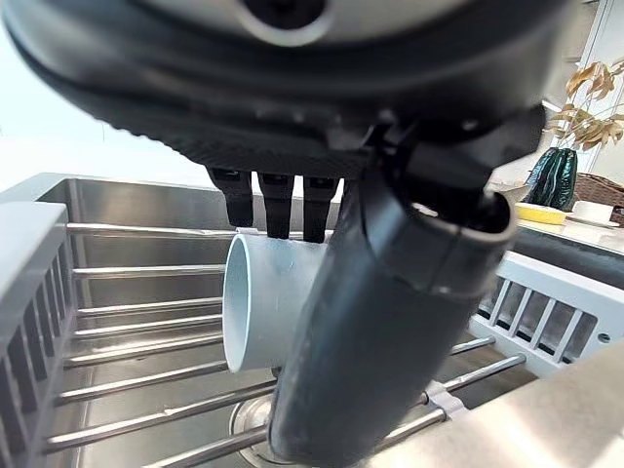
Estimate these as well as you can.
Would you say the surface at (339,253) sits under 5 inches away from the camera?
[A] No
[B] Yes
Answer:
[B] Yes
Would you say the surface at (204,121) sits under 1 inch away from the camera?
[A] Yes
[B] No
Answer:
[B] No
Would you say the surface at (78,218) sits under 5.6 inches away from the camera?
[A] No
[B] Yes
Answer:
[A] No
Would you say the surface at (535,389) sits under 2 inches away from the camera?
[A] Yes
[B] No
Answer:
[B] No
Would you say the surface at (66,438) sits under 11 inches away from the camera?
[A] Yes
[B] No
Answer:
[A] Yes
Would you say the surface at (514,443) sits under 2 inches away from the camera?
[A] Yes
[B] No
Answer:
[B] No
